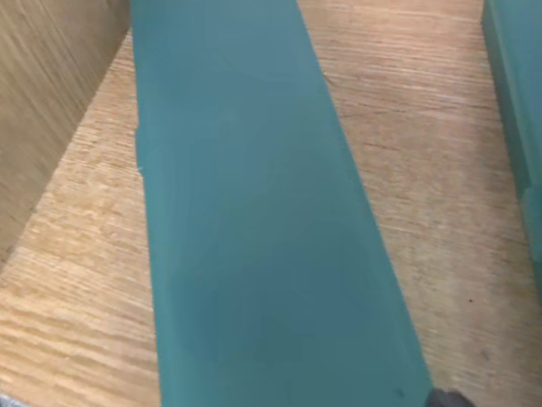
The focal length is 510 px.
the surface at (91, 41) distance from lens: 21.1 centimetres.
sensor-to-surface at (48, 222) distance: 19.7 centimetres.
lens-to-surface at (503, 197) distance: 18.1 centimetres.
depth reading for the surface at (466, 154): 18.9 centimetres.
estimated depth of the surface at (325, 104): 17.2 centimetres.
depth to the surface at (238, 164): 16.5 centimetres.
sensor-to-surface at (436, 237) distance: 17.8 centimetres.
